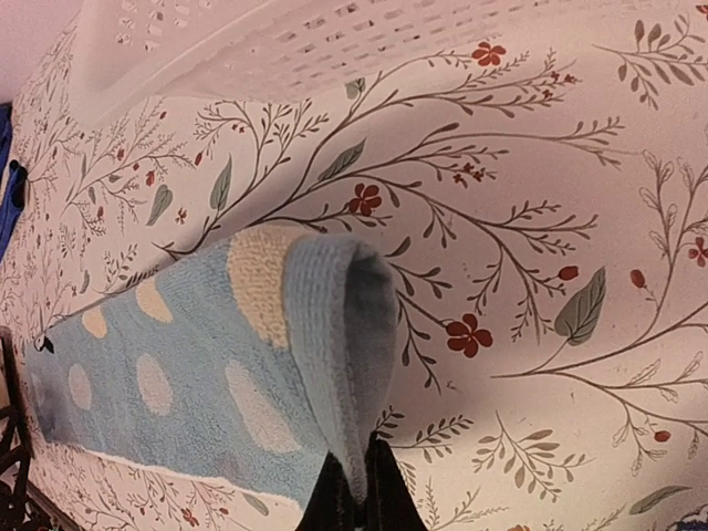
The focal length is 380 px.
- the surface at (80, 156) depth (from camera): 11.5 in
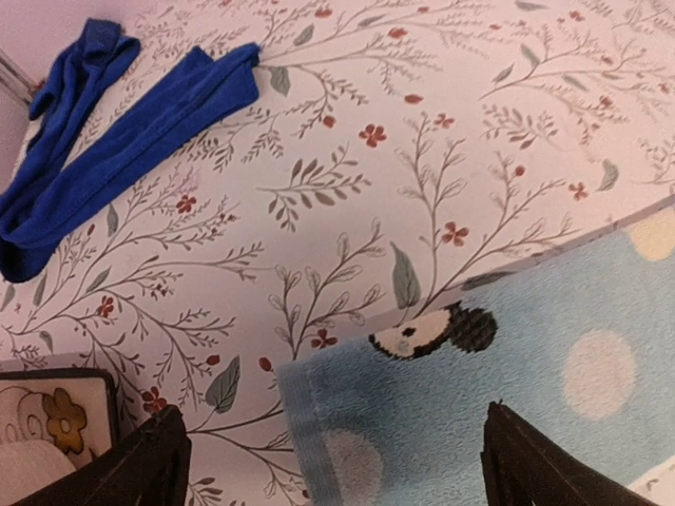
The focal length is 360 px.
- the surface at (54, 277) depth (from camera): 9.0 in
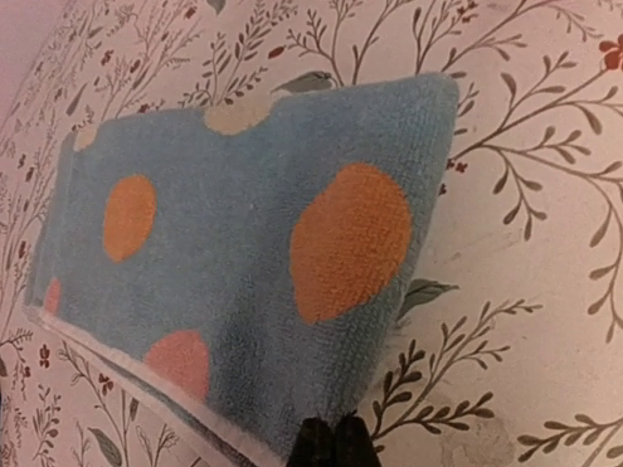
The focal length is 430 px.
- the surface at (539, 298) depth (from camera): 4.6 in
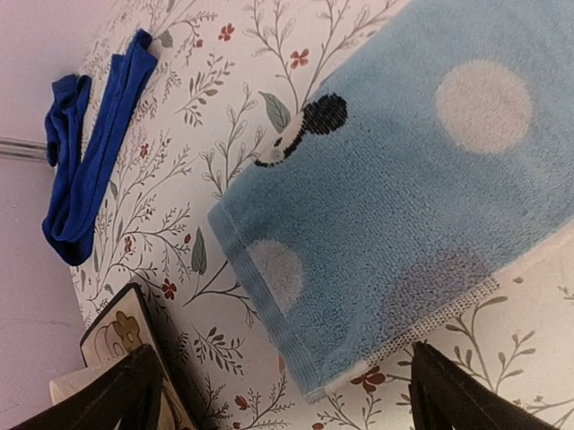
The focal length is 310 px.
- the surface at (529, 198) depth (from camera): 3.8 in
